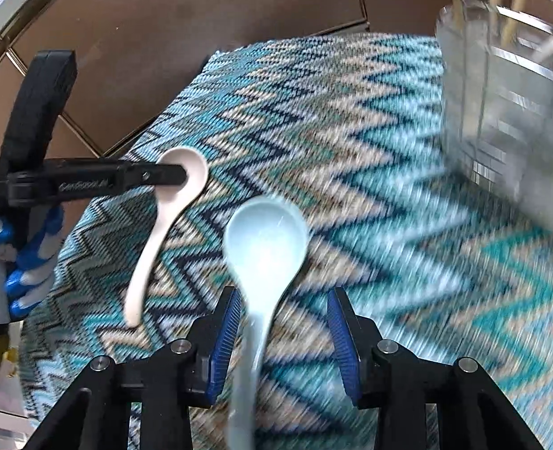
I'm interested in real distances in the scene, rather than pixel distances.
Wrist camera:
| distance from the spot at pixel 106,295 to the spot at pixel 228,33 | 40.8 cm |
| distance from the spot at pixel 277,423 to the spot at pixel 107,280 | 18.7 cm |
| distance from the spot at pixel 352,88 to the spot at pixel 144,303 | 25.0 cm |
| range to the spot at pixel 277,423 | 11.4 cm |
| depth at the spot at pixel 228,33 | 36.2 cm |
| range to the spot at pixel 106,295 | 20.2 cm |
